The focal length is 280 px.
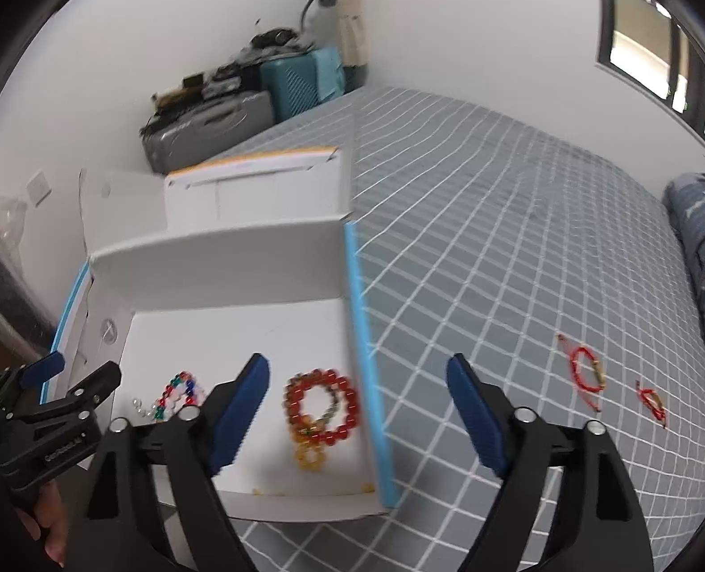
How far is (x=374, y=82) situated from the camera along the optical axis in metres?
1.014

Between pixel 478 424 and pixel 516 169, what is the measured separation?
771 millimetres

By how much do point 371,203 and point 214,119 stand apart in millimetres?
628

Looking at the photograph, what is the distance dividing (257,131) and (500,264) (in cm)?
87.0

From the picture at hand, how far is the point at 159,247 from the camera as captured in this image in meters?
0.235

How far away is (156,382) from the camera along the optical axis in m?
0.253

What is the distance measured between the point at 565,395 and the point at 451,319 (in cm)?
17.9

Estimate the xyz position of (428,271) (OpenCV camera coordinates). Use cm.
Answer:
(10.3, -1.9, 36.2)

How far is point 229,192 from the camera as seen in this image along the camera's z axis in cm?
42.9

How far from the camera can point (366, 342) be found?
169 mm

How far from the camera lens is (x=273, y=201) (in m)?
0.441

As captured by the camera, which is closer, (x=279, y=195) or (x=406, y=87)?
(x=279, y=195)

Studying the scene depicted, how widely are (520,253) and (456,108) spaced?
737mm

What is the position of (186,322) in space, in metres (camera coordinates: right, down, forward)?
(-0.215, 0.047, 0.306)

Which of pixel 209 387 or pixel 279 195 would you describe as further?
pixel 279 195

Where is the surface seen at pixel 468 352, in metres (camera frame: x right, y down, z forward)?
(0.129, 0.074, 0.281)

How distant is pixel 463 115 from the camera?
777mm

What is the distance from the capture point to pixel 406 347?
0.288 meters

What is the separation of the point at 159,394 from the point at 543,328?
0.487 meters

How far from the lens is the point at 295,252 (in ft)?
0.873

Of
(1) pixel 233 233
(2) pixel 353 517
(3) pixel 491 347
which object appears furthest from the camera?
(3) pixel 491 347

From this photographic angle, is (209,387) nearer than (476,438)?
No

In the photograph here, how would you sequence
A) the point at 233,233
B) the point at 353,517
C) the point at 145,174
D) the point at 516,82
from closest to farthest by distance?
the point at 353,517 → the point at 233,233 → the point at 145,174 → the point at 516,82
